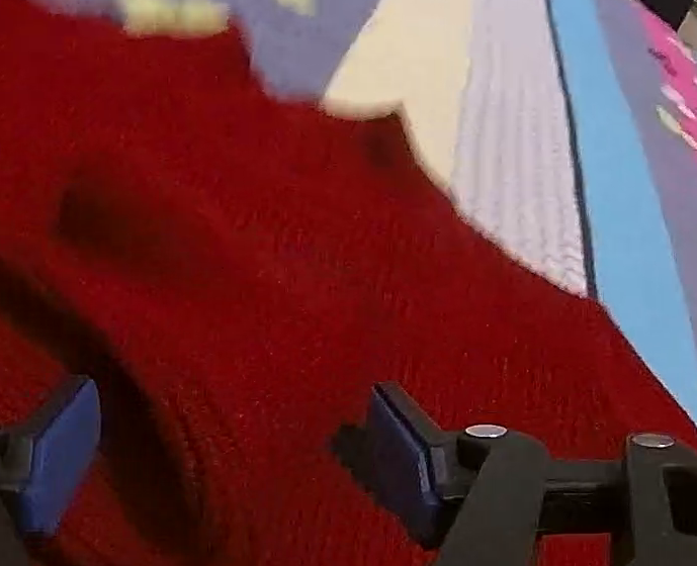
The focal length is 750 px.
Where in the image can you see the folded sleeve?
[180, 431]

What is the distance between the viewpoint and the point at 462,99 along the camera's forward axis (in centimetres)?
53.3

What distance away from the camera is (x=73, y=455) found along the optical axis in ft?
0.34

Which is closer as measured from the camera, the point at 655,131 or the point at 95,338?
the point at 95,338

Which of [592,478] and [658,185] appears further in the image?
[658,185]

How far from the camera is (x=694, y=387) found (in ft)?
1.44

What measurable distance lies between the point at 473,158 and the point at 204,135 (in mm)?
221

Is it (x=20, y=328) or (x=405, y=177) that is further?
(x=405, y=177)

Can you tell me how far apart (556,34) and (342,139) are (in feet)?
1.79

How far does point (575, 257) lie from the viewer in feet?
1.51

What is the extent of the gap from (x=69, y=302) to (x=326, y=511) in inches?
3.76

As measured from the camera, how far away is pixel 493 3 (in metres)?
0.75

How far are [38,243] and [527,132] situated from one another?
421 millimetres

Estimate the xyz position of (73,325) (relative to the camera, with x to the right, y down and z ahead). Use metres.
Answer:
(-0.074, 0.012, 0.197)

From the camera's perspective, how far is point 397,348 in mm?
277

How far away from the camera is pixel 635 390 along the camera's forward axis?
0.34 m

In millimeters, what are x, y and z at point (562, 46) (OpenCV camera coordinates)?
(239, -250, 776)

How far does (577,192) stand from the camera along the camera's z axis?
52.9 centimetres
